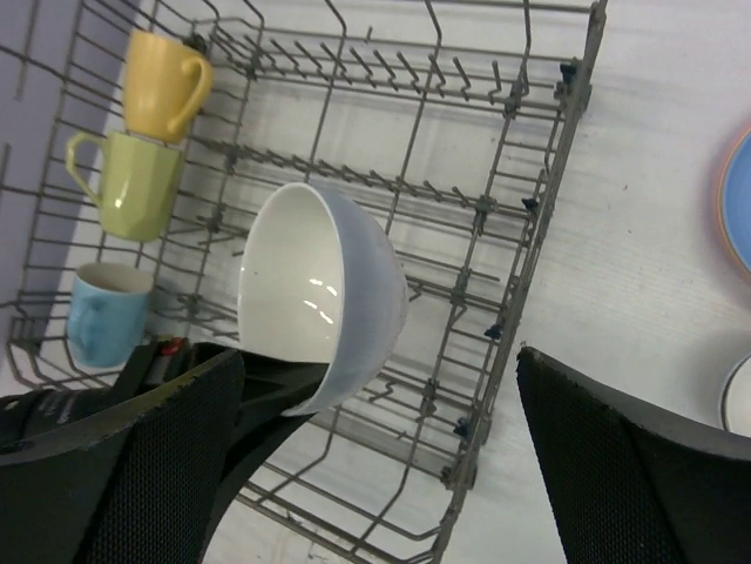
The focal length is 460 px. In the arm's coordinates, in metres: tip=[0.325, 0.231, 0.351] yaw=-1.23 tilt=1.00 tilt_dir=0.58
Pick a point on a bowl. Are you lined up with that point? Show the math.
Bowl: at (323, 294)
Going straight down, the gripper lands at: (501, 332)
Offset right in the image ~ -0.075 m
Offset up in the image ~ 0.025 m
Image right, in the arm's axes = (cos(yaw), sin(yaw)) = (cos(-1.23), sin(-1.23)) = (0.334, -0.942)
Image up, in the arm's axes = (-sin(yaw), cos(yaw)) = (0.942, 0.334)
Move = offset right * image right + offset up * image up = -0.075 * (0.334, -0.942) + 0.025 * (0.942, 0.334) = (-0.001, 0.079) m
Target = tip + move = (0.325, 0.231) + (-0.001, 0.079) = (0.324, 0.310) m
Distance to move = sqrt((-0.001)**2 + 0.079**2) = 0.079 m
Lined up (within 0.02 m)? 0.079 >= 0.02, so no
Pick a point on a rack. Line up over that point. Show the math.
Rack: at (516, 235)
Going straight down, the gripper lands at: (501, 332)
Offset right in the image ~ 0.017 m
Offset up in the image ~ 0.097 m
Image right, in the arm's axes = (cos(yaw), sin(yaw)) = (cos(-1.23), sin(-1.23)) = (0.334, -0.942)
Image up, in the arm's axes = (-sin(yaw), cos(yaw)) = (0.942, 0.334)
Move = offset right * image right + offset up * image up = 0.017 * (0.334, -0.942) + 0.097 * (0.942, 0.334) = (0.097, 0.016) m
Target = tip + move = (0.325, 0.231) + (0.097, 0.016) = (0.422, 0.247) m
Distance to move = sqrt(0.097**2 + 0.016**2) = 0.098 m
Lined up before moving (within 0.02 m)? 0.098 >= 0.02, so no
